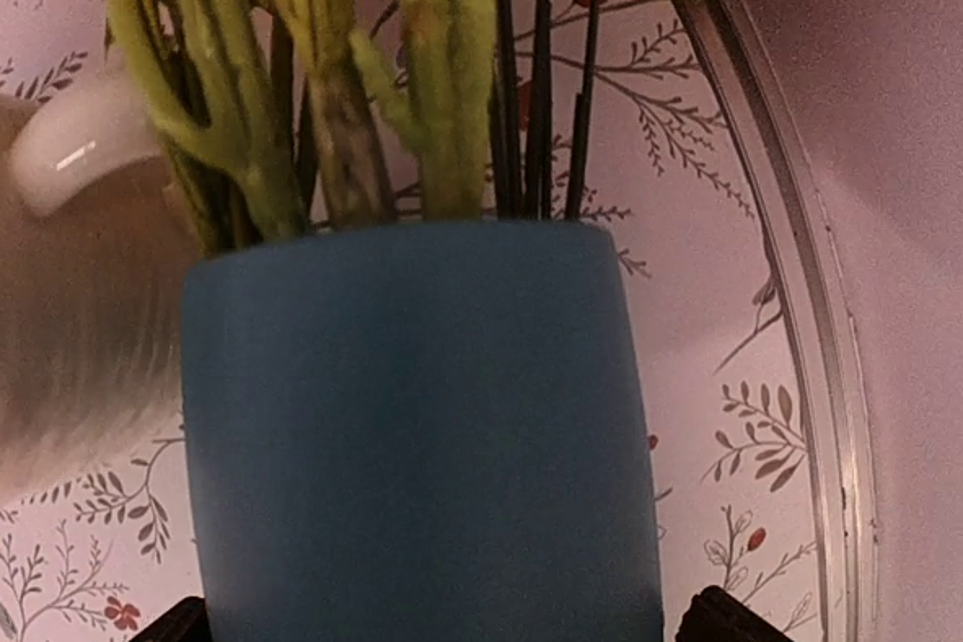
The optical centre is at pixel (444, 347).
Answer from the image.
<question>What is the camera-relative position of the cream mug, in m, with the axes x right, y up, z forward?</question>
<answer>(-0.069, 0.011, 0.081)</answer>
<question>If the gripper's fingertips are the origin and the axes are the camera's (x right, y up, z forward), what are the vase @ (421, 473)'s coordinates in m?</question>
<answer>(-0.004, 0.038, -0.033)</answer>
